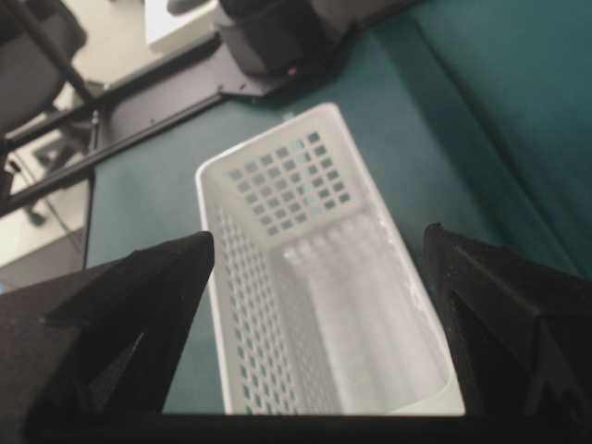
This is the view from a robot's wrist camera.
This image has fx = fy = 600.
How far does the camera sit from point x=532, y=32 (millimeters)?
Approx. 630 mm.

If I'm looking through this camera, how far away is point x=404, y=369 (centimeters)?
Approx. 45.4 cm.

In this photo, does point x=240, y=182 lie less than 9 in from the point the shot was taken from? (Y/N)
N.

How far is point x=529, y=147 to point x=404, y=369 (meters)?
Approx. 0.238 m.

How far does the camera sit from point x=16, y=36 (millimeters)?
Approx. 1916 mm.

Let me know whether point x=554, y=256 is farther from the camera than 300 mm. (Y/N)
Y.

